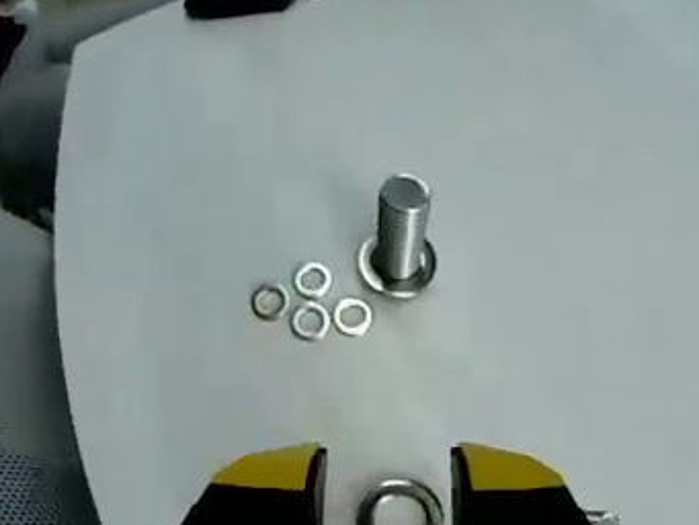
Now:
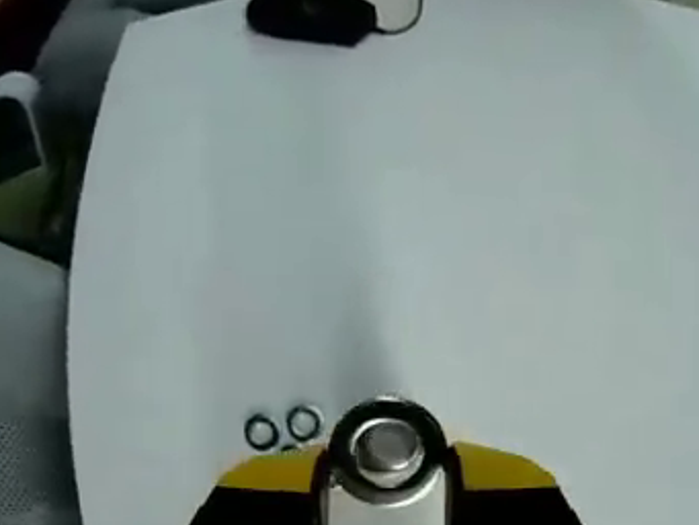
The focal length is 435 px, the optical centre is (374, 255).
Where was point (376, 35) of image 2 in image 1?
[301, 0]
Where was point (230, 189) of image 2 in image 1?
[200, 126]
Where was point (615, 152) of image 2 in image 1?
[531, 42]
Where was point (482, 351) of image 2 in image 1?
[465, 191]
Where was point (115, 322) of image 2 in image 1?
[105, 259]
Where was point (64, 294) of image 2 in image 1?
[50, 256]
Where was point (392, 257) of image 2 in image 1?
[359, 138]
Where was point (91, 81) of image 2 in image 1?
[39, 131]
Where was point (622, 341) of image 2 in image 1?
[589, 167]
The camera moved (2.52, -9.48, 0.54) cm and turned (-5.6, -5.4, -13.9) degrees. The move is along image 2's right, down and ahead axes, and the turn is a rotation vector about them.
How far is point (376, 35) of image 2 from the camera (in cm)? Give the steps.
Match in image 1: (301, 0)
Lens distortion: too large to triangulate
Depth ≈ 32.3 cm
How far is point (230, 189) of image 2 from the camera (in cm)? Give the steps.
Match in image 1: (200, 126)
Lens distortion: too large to triangulate
Depth ≈ 26.0 cm
